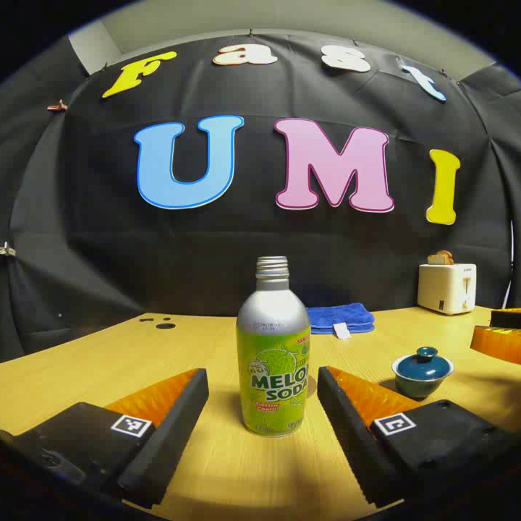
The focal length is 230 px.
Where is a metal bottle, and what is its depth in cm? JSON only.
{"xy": [273, 346], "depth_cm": 16.5}
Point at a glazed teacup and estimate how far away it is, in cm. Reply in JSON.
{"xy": [422, 373], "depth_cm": 18.9}
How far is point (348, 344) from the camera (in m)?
0.436
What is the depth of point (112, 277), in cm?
62.9
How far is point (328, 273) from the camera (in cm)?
64.2
